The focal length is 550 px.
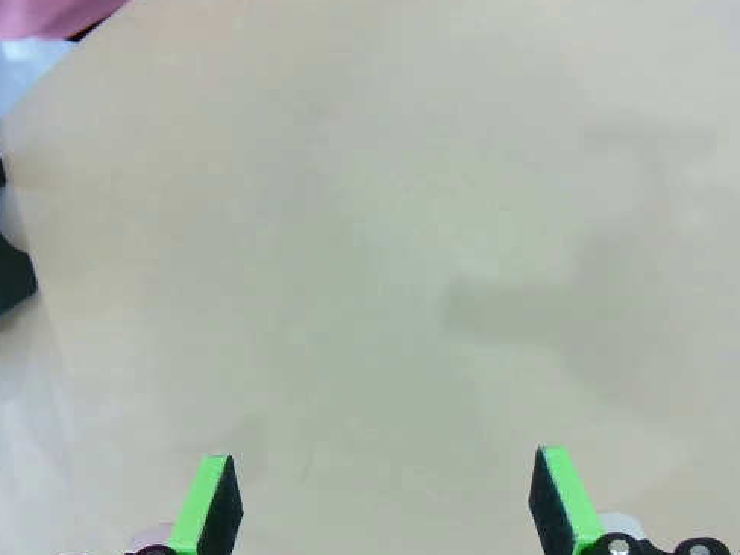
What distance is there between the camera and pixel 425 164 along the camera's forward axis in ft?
1.139

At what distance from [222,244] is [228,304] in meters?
0.044

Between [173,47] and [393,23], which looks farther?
[173,47]

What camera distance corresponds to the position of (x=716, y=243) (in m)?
0.295

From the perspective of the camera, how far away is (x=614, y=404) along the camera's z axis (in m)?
0.323

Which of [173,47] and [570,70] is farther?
[173,47]

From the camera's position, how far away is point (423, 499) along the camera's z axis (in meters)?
0.367

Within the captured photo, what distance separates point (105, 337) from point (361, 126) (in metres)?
0.283

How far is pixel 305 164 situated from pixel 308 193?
0.020 metres

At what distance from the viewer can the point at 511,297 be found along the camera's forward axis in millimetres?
338

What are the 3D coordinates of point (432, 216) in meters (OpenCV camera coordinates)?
(0.040, -0.039, 0.349)

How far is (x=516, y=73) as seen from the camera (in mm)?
324

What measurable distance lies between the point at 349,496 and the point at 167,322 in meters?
0.196

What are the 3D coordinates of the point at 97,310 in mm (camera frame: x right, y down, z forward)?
(-237, 26, 441)

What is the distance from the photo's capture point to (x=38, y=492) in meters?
0.499

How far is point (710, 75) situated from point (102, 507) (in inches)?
24.49

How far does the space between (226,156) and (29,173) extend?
23.5 cm

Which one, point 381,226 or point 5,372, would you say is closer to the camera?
point 381,226

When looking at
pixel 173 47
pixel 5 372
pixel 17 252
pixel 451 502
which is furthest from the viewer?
pixel 5 372

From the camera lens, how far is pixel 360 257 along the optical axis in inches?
14.38

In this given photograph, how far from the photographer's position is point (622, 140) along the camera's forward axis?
30.8cm

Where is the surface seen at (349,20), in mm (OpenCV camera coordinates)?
(-14, -178, 353)

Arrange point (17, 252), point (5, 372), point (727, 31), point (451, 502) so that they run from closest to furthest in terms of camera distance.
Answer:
point (727, 31), point (451, 502), point (17, 252), point (5, 372)
